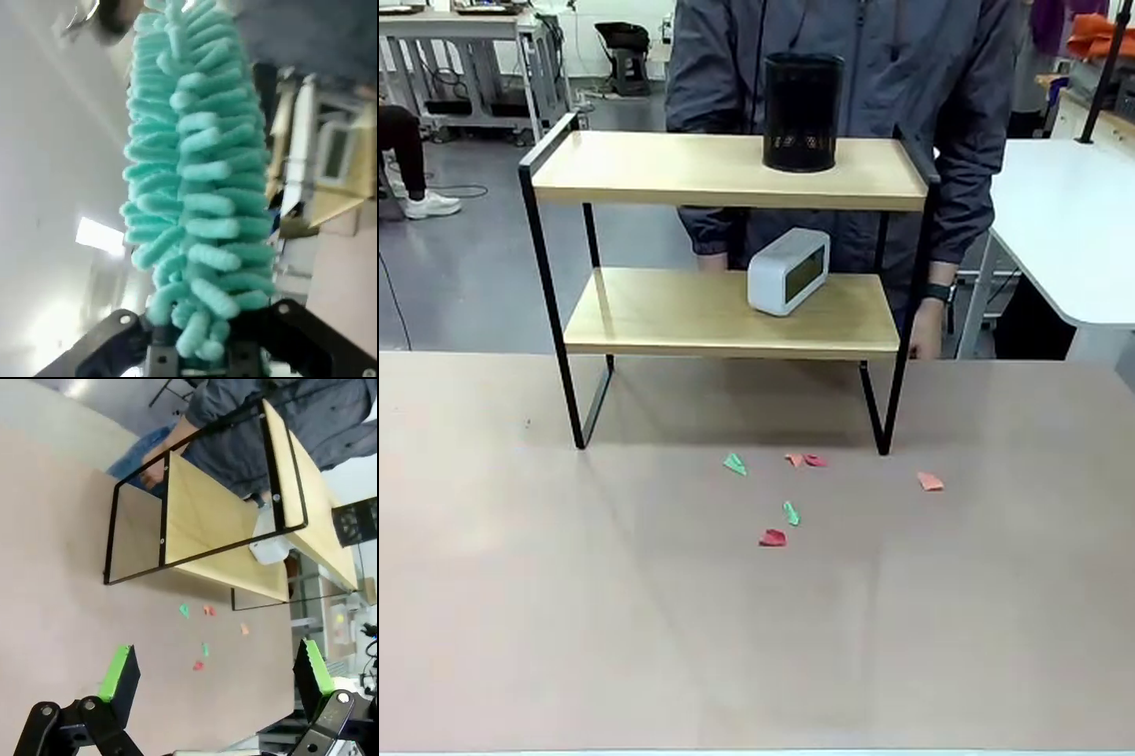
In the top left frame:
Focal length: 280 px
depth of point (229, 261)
It's 9.5cm away.
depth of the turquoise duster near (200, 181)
It's 10.7cm away.
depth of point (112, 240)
It's 306.4cm away.
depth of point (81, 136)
It's 218.8cm away.
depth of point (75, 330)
It's 253.5cm away.
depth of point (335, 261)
It's 89.4cm away.
